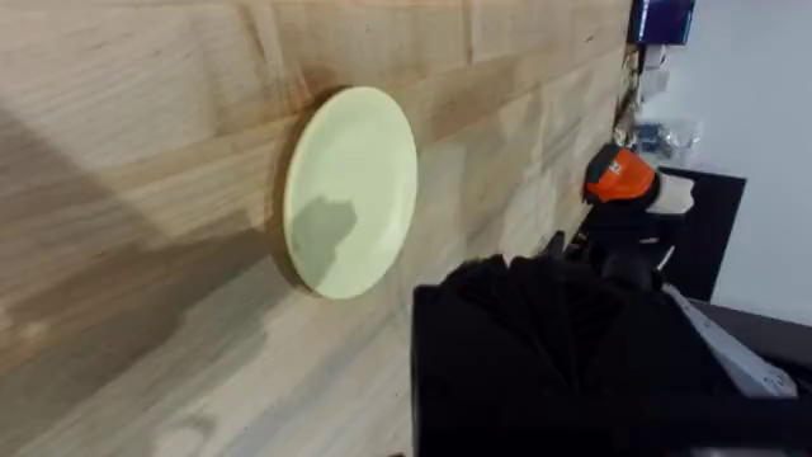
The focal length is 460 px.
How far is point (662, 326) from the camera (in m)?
0.15
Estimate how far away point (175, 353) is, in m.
0.18
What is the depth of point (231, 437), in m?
0.22
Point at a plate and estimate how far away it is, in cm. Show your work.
Location: (352, 191)
Opposite edges: (338, 298), (362, 86)
Size in pixels = sqrt((362 - 338)**2 + (298 - 86)**2) = 213 px
Real size ~ 11.5 cm
Distance from the camera = focal length * real size / size in pixels = 460 * 11.5 / 213 = 24.8 cm
